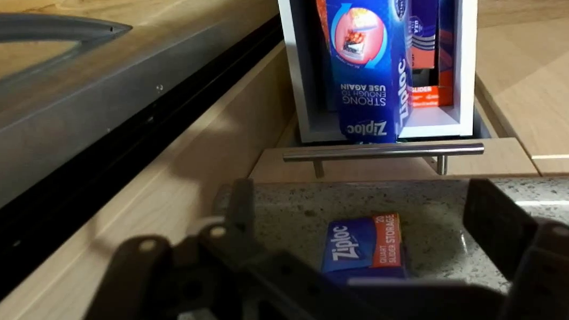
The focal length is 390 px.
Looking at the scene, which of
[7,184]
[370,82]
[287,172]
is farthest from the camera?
[370,82]

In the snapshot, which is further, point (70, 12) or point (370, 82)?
point (70, 12)

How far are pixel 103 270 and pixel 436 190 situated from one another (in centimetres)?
25.8

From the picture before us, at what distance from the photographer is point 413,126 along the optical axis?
1.891 feet

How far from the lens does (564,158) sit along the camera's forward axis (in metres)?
0.40

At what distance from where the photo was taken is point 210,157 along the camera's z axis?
0.38 m

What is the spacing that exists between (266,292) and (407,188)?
10.79 inches

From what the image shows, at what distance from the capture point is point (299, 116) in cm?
59.9

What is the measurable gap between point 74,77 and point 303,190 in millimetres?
213

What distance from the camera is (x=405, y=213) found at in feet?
1.10

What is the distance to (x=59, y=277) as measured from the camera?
211 mm

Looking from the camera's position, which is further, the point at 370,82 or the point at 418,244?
the point at 370,82

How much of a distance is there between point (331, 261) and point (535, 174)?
20.1cm

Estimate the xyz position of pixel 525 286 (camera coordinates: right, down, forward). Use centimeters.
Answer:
(5.2, 2.7, 8.6)

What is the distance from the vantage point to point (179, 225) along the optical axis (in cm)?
32.3

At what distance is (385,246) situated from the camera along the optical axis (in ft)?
0.96

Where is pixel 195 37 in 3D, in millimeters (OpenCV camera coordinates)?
(-106, -147, 468)

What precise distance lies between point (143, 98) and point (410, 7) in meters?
0.36

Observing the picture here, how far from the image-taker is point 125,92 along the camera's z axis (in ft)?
1.11

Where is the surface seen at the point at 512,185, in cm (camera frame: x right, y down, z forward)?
(18.4, 2.0, 31.8)

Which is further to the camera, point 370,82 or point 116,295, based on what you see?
point 370,82

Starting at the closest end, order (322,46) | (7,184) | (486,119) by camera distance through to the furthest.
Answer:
(7,184), (486,119), (322,46)

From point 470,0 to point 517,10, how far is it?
68.3 centimetres
